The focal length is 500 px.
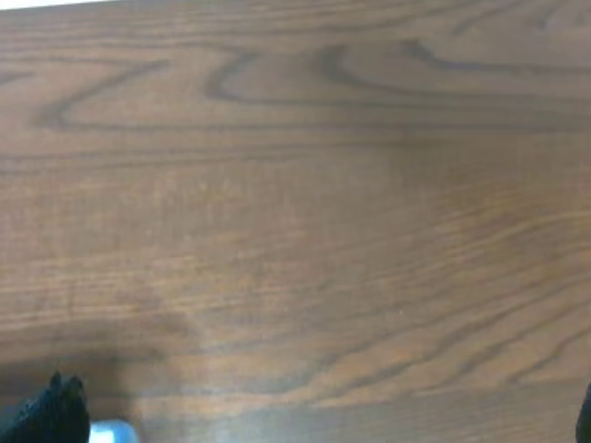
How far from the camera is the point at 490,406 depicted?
1.124 ft

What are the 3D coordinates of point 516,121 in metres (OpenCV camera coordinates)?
(0.182, -0.082, 0.398)

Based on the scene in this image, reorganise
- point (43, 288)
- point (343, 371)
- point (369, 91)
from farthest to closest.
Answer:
point (369, 91)
point (43, 288)
point (343, 371)

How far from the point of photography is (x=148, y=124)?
0.413 meters

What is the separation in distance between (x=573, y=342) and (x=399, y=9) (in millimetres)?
307

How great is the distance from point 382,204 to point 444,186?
0.051 m

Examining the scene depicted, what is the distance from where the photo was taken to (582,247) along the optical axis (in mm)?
369

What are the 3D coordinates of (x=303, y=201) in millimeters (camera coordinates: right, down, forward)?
(7, -15, 390)

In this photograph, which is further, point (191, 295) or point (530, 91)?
point (530, 91)

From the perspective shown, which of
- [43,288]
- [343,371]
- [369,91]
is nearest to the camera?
[343,371]

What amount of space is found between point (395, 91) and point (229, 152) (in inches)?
5.71

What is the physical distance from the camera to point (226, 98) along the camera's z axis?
1.363ft

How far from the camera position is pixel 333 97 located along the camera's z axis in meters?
0.412

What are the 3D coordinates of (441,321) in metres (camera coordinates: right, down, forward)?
(0.108, 0.074, 0.360)

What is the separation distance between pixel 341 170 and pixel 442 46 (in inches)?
5.61

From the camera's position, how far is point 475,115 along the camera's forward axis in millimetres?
402

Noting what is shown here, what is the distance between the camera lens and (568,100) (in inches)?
15.79

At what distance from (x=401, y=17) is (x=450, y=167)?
5.58 inches

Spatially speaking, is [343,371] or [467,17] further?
[467,17]

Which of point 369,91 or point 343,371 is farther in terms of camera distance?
point 369,91

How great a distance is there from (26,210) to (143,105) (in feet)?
0.400

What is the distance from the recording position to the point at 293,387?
35.4 cm

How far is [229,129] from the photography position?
408 millimetres
